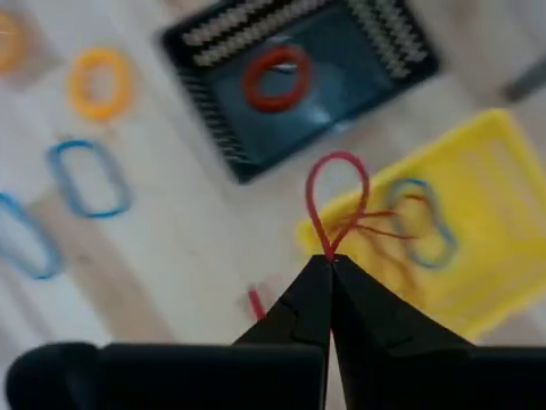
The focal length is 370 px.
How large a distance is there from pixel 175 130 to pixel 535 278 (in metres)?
0.276

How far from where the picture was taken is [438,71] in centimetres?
23.1

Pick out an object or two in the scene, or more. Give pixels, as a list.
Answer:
- thin red rubber band (336, 204)

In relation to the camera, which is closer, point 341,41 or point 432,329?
point 432,329

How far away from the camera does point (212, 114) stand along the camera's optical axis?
0.267 metres

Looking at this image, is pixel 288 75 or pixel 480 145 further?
pixel 288 75

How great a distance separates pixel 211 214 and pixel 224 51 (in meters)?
0.122

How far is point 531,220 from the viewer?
0.791 feet

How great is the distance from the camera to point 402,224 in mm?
276

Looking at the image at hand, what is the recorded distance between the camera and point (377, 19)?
10.35 inches

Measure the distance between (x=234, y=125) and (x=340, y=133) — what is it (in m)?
0.082

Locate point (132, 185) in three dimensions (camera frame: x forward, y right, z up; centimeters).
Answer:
(28.9, -10.7, 1.5)

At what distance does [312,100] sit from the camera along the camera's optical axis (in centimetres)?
28.6

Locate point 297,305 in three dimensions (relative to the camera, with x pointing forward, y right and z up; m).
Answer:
(0.071, 0.005, -0.020)

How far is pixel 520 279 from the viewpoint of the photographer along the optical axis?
24.1cm

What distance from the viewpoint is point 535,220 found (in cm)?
23.8

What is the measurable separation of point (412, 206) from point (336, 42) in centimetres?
14.2
